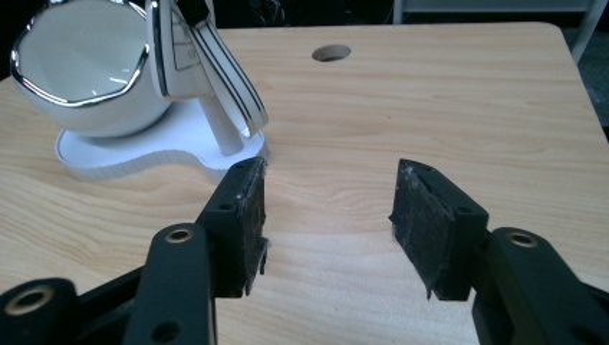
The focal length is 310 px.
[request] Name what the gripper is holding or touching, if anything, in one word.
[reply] Nothing
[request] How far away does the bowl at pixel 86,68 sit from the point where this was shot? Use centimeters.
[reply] 31.5 centimetres.
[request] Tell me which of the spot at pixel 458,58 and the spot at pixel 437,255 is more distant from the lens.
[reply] The spot at pixel 458,58.
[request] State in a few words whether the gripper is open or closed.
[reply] It is open.
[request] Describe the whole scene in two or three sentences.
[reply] Two black gripper fingers with worn, rough pads reach in over a light wood-grain tabletop that has a round hole near its far edge. At the upper left, a shiny silver-rimmed, pale bowl-shaped object and a white piece with dark stripes sit on a white stand. The rest of the table is mostly clear.
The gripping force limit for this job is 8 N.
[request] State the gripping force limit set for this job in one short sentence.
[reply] The gripping force limit is 8 N.
